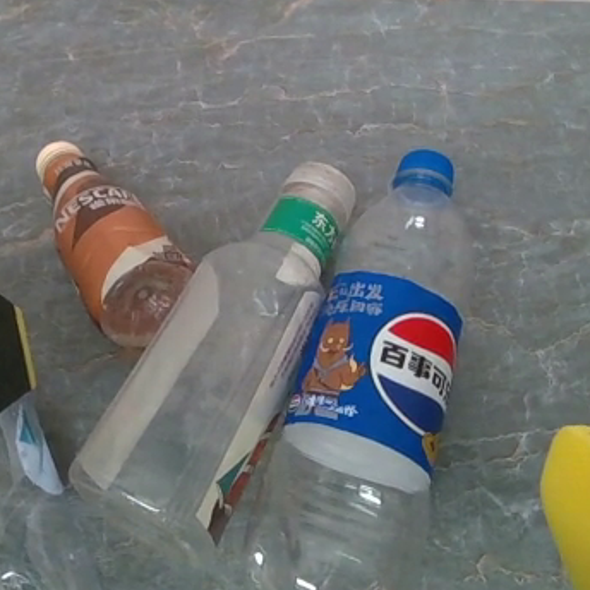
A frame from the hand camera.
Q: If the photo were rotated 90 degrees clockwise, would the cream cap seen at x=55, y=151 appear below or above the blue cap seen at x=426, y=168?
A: above
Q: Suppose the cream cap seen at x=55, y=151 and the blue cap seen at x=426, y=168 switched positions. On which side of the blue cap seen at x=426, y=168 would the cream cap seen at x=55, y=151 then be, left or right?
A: right
